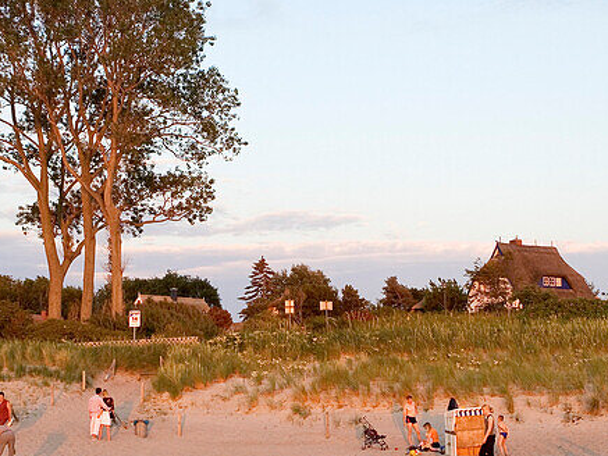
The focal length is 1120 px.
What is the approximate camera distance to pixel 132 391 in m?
35.7

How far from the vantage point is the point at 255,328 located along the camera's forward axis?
46.5m

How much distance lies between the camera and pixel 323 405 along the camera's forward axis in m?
32.7

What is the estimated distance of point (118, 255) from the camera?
1979 inches

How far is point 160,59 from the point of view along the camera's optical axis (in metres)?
49.5

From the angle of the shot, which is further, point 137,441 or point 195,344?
point 195,344

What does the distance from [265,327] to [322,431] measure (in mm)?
15960

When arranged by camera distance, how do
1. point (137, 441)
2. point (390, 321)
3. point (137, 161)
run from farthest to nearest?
point (137, 161), point (390, 321), point (137, 441)

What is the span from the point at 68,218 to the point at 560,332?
24.3 m

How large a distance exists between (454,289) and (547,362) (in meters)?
36.6

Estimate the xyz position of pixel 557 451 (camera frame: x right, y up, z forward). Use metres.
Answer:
(6.23, -5.48, 28.14)

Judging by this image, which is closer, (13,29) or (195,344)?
(195,344)

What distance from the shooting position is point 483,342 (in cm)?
3832

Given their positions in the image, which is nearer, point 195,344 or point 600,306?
point 195,344

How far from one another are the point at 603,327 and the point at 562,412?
385 inches

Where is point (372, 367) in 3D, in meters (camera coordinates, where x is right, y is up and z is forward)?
(2.04, -4.20, 34.11)

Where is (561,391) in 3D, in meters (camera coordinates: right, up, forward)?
(7.16, -4.53, 31.67)

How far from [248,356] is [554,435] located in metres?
11.3

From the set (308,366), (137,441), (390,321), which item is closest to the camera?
(137,441)

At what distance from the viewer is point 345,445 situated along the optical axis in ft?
96.1

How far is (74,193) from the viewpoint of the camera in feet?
171

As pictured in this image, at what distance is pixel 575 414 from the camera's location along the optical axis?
99.7 feet

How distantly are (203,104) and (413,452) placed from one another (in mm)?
27955
